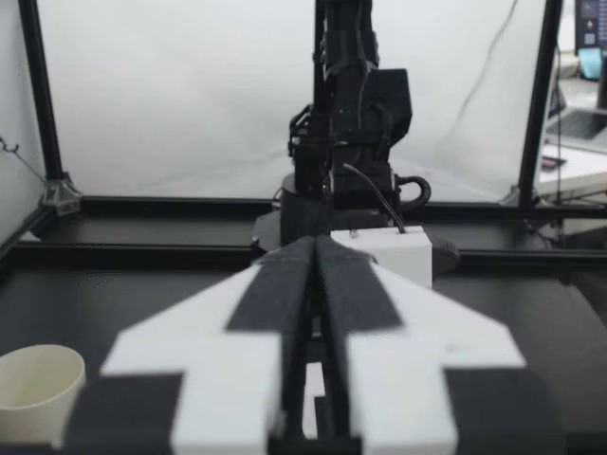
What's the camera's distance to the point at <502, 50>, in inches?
35.9 in

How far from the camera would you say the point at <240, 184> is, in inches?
39.5 in

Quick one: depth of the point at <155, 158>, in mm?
974 mm

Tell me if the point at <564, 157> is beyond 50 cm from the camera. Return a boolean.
true

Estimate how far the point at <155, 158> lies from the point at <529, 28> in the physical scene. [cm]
61.0 cm

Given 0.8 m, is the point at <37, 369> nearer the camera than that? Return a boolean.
true

